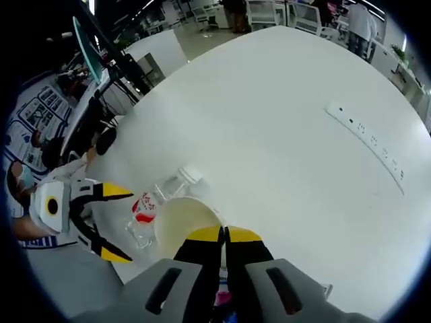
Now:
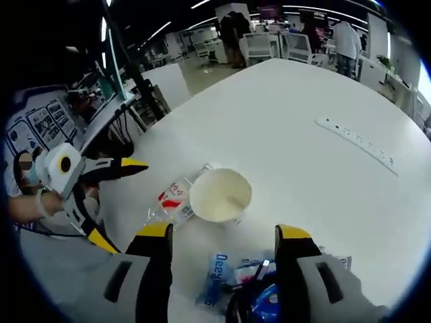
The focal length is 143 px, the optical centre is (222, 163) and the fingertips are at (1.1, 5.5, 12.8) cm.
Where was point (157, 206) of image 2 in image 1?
[132, 218]
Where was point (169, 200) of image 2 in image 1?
[142, 213]
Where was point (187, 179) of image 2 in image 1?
[159, 188]
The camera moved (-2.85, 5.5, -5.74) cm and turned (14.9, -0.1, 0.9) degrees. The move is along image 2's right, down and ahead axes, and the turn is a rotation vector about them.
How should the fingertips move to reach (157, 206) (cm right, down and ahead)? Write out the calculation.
In image 1: (132, 218)
Lens distortion: too large to triangulate
Depth ≈ 20.3 cm
Right of the camera ≈ -10.4 cm
Down from the camera ≈ 6.8 cm
Offset = (right, down, depth) - fingertips = (-10.4, 6.8, 20.3) - (1.1, 5.5, 12.8) = (-11.5, 1.3, 7.5) cm
Between the fingers? no
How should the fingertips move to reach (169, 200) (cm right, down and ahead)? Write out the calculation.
In image 1: (142, 213)
Lens distortion: too large to triangulate
Depth ≈ 19.7 cm
Right of the camera ≈ -7.9 cm
Down from the camera ≈ 5.4 cm
Offset = (right, down, depth) - fingertips = (-7.9, 5.4, 19.7) - (1.1, 5.5, 12.8) = (-9.0, -0.1, 6.9) cm
Between the fingers? no
